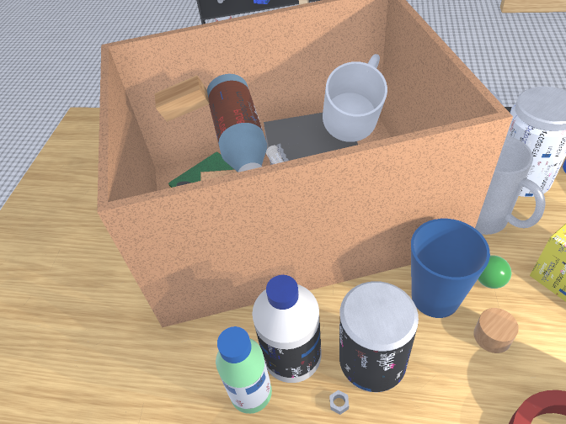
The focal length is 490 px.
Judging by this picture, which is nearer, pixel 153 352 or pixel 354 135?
pixel 153 352

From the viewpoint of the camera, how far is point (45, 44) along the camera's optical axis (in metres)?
2.540

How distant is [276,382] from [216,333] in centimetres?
9.6

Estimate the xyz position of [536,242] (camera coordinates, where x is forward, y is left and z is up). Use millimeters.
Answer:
(637, -327, -40)

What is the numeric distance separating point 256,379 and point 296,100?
44.2 cm

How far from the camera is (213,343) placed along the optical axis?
1.907 ft

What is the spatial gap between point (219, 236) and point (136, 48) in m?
0.303

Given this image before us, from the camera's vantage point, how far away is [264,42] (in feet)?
2.196

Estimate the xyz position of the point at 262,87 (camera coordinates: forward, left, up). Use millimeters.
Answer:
(724, 31, 186)

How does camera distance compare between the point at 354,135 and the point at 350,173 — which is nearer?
the point at 350,173

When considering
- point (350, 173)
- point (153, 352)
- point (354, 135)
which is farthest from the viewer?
point (354, 135)

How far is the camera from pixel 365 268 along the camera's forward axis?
612 mm

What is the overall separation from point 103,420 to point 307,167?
35.5cm

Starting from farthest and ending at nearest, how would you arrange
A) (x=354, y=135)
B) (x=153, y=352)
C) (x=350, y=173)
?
(x=354, y=135), (x=153, y=352), (x=350, y=173)

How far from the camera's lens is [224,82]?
623 millimetres

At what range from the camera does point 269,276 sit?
573 mm

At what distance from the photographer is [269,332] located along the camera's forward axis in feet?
1.542

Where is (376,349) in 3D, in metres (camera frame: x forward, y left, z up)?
(0.449, -0.085, -0.126)

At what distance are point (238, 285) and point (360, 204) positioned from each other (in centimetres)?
17.3

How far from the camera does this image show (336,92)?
2.315ft

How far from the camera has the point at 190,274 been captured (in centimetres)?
53.4

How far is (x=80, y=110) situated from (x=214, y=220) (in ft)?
1.865
